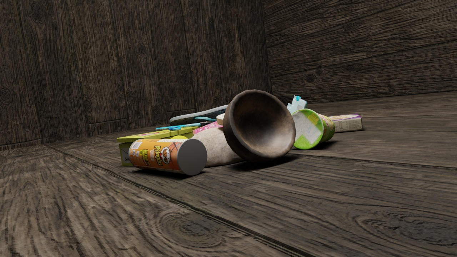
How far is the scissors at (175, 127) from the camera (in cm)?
96.1
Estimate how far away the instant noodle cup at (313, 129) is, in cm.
82.3
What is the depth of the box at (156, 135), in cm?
95.8
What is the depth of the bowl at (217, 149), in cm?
80.8
